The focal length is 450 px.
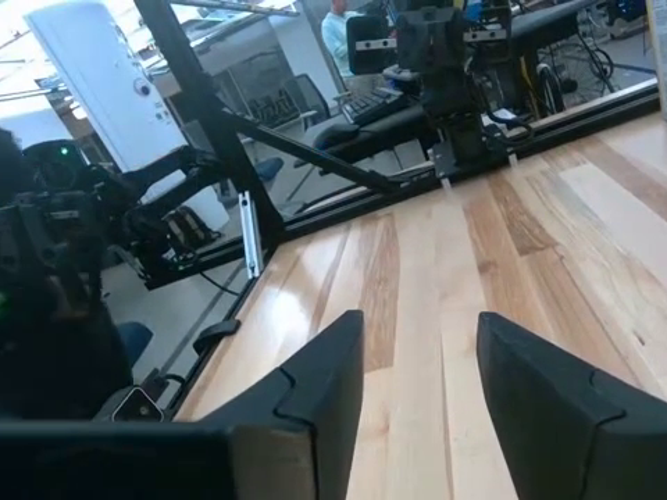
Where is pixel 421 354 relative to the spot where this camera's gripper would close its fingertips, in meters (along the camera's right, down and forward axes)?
(0.052, 0.068, 0.263)

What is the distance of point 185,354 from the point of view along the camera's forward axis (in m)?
0.600

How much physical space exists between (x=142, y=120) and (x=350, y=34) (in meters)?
1.632

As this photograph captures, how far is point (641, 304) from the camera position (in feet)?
1.013

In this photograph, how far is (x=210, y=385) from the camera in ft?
1.566

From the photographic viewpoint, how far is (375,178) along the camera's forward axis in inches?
29.01

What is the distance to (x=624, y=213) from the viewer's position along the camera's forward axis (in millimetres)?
421

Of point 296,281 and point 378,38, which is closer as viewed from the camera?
point 378,38

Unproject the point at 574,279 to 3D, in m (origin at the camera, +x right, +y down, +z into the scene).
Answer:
(0.206, 0.026, 0.368)

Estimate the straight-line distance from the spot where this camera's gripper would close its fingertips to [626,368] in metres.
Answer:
0.236

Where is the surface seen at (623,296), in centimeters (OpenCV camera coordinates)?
(22.1, 3.6, 32.4)

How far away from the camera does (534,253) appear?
0.429 m

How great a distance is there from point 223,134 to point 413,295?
460 millimetres

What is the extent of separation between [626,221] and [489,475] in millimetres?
294

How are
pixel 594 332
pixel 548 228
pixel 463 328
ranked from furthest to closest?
pixel 548 228
pixel 463 328
pixel 594 332

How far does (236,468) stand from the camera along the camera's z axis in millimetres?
37

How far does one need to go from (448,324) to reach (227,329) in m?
0.301

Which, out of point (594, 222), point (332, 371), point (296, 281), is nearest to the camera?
point (332, 371)

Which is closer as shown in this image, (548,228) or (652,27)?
(548,228)

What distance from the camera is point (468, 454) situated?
0.268 meters

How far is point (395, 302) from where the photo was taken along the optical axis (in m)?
0.463

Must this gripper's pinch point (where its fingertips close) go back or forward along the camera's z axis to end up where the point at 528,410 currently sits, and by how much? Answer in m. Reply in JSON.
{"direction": "back", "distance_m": 0.033}

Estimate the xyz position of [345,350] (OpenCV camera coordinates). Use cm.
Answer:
(0.2, 1.8, 8.3)

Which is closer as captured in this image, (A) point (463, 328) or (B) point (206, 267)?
(A) point (463, 328)

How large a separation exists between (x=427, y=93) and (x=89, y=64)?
1687 mm

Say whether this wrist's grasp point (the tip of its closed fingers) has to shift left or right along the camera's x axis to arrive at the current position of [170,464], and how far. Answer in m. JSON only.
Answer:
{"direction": "left", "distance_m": 0.035}

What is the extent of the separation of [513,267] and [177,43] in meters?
0.601
